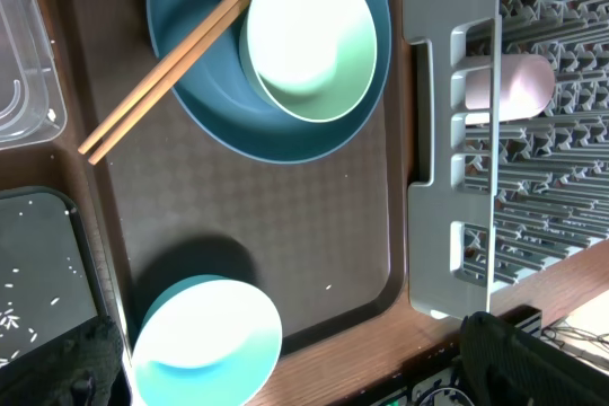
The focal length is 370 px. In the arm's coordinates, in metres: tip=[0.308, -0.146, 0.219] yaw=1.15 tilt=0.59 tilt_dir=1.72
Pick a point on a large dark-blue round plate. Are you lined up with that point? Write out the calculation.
Large dark-blue round plate: at (276, 139)
Going straight down, the gripper lands at: (146, 206)
Error right in the picture ≈ 0.107 m
Error up in the picture ≈ 0.055 m
Picture right, in the arm's axes = (cos(yaw), sin(yaw)) = (cos(1.15), sin(1.15)) = (0.408, 0.913)
Picture up, in the arm's axes = (-sin(yaw), cos(yaw)) = (-0.913, 0.408)
Move = error right · picture right + error up · picture up = 0.107 · (0.408, 0.913) + 0.055 · (-0.913, 0.408) = (-0.007, 0.120) m
Target = tip + move = (0.308, -0.146) + (-0.007, 0.120) = (0.301, -0.026) m
Distance to move = √((-0.007)² + 0.120²) = 0.120 m
Lined up (within 0.02 m)? 0.120 ≥ 0.02, so no
